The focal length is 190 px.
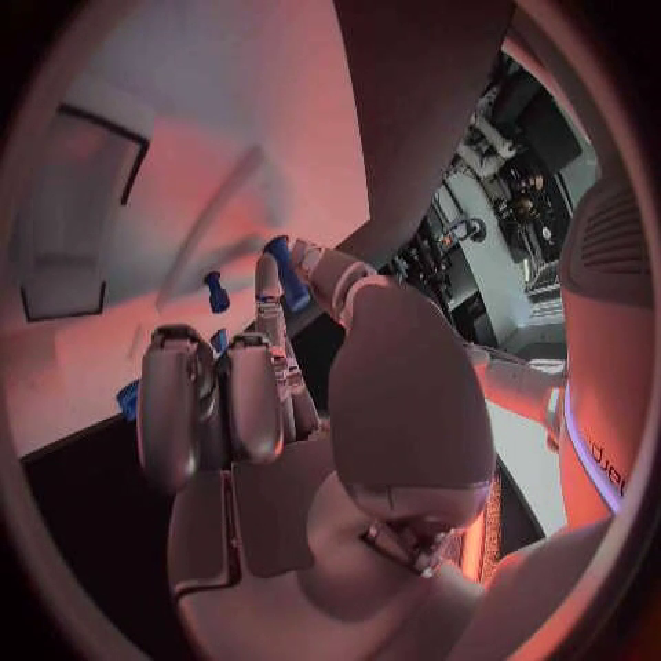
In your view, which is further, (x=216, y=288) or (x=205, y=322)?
(x=205, y=322)

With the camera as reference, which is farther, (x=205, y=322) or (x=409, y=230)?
(x=409, y=230)

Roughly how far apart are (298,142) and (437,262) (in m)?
0.569

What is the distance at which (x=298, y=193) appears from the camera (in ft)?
0.354

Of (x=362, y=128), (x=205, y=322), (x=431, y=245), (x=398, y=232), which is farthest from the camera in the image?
(x=431, y=245)

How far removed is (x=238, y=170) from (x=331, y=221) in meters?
0.108

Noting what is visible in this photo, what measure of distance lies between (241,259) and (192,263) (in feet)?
0.123

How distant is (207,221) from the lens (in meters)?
0.078

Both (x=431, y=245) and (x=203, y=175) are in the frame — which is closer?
(x=203, y=175)

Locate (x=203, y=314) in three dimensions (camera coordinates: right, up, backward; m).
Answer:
(-0.111, 0.011, -0.145)

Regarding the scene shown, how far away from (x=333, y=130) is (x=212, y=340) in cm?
20.1

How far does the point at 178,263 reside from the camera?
3.29 inches

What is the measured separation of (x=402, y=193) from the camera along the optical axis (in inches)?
7.89

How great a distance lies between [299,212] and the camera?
125mm

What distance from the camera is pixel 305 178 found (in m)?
0.100

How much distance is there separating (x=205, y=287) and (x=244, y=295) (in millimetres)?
54

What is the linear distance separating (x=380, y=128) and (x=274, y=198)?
3.21 inches

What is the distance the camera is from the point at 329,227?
17.3cm

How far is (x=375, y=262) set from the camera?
1.462 feet

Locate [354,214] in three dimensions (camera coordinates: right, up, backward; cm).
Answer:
(3.0, 9.8, -17.8)

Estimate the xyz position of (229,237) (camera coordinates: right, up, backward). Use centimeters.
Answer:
(-5.9, 4.5, -9.8)

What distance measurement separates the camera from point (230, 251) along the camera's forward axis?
0.352 feet

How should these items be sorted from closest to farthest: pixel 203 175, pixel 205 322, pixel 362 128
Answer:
1. pixel 203 175
2. pixel 362 128
3. pixel 205 322
